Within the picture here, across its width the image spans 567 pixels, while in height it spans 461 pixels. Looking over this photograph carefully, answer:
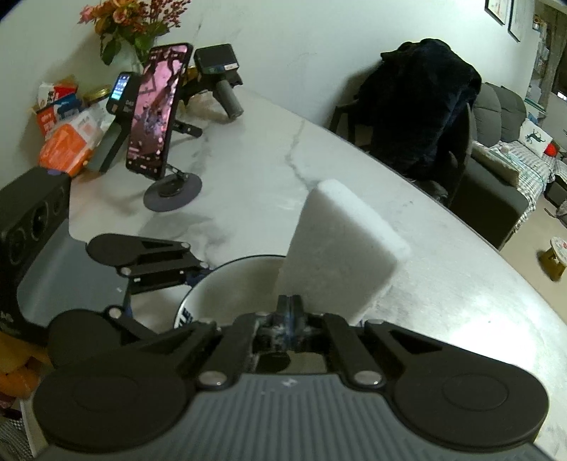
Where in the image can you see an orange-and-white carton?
(65, 145)

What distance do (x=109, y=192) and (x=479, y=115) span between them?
78.16 inches

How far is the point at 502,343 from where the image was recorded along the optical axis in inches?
7.71

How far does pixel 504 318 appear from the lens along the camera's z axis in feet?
0.707

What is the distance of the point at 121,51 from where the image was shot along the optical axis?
1.489ft

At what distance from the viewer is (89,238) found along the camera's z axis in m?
0.282

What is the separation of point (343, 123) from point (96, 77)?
0.900m

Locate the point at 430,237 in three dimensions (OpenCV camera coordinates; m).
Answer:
(0.173, 0.001, 0.301)

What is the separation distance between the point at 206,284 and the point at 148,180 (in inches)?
11.22

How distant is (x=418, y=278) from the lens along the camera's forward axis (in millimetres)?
259

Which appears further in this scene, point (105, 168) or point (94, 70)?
point (94, 70)

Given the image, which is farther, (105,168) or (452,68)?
(452,68)

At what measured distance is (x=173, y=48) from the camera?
0.231 m

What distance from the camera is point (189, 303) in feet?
0.535

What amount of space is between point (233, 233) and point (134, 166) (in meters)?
0.161

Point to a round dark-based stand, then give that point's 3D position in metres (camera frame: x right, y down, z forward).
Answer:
(174, 193), at (-0.164, -0.061, 0.340)

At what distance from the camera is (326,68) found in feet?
2.876

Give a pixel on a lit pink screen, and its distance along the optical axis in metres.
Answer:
[153, 110], 0.259 metres

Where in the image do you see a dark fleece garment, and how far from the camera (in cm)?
(421, 103), 74.3 cm

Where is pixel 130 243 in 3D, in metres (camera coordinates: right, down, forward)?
(-0.125, 0.005, 0.177)

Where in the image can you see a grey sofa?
[503, 106]

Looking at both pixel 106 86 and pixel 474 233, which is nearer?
pixel 474 233
